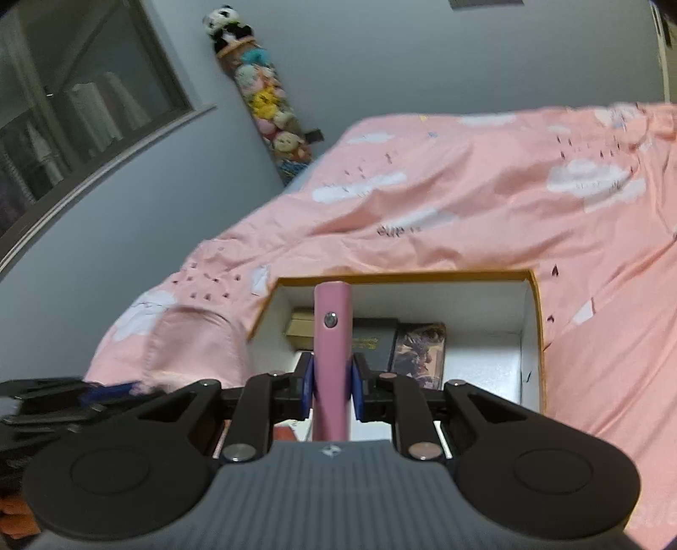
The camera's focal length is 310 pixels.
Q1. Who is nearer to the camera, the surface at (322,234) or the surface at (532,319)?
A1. surface at (532,319)

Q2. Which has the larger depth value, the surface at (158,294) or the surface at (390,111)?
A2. surface at (390,111)

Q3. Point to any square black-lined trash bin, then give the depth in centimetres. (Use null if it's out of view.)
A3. null

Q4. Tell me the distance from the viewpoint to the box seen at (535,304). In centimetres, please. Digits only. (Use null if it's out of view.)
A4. 24.1

